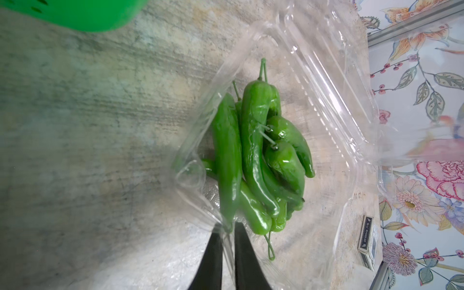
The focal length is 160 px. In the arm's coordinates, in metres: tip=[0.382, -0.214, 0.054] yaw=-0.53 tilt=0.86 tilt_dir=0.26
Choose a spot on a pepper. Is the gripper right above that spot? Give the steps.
Pepper: at (224, 125)
Spot straight below the gripper: (195, 214)
Error right in the picture: about 0.005 m
Error up in the picture: about 0.062 m
Picture right, in the arm's axes = (cos(yaw), sin(yaw)) = (cos(-0.53), sin(-0.53)) = (0.863, -0.506)
Picture up, in the arm's axes = (-sin(yaw), cos(yaw)) = (0.506, 0.863)
Move = error right * picture right + error up * picture up = 0.005 * (0.863, -0.506) + 0.062 * (0.506, 0.863) = (0.036, 0.051) m
New position = tip + move = (0.382, -0.214) + (0.036, 0.051) = (0.418, -0.163) m
Distance to move = sqrt(0.036^2 + 0.051^2) = 0.062 m
Lined up (within 0.02 m)? 0.062 >= 0.02, so no
